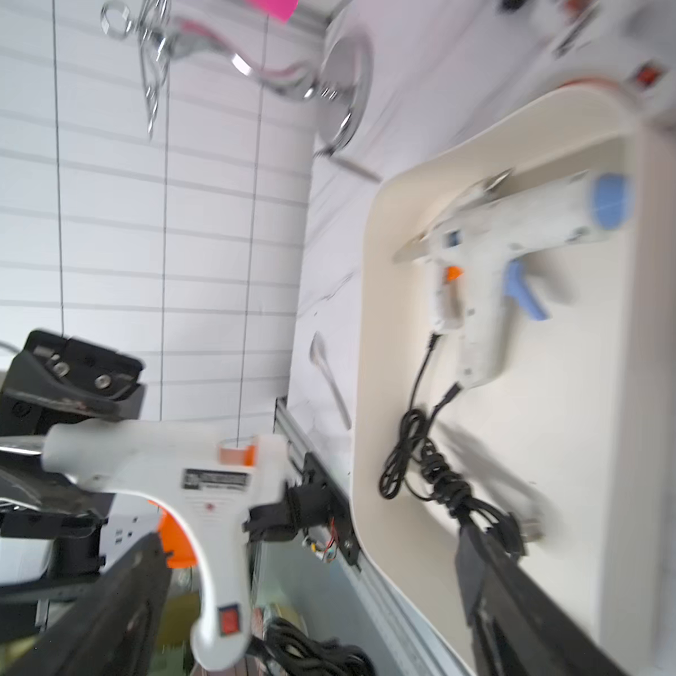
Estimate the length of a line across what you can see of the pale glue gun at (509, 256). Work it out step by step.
Real span ≈ 18.5 cm
Edges: (432, 327), (600, 174)
Span in the image = √((600 - 432)² + (327 - 174)²) = 227 px
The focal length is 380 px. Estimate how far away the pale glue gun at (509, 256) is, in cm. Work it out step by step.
Depth = focal length · real span / span in the image = 380 · 18.5 / 227 = 31.0 cm
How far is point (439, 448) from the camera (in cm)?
40.6
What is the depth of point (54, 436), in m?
0.161
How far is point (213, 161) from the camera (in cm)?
71.7
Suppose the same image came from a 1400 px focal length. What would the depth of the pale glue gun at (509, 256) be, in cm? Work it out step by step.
Depth = focal length · real span / span in the image = 1400 · 18.5 / 227 = 114.1 cm
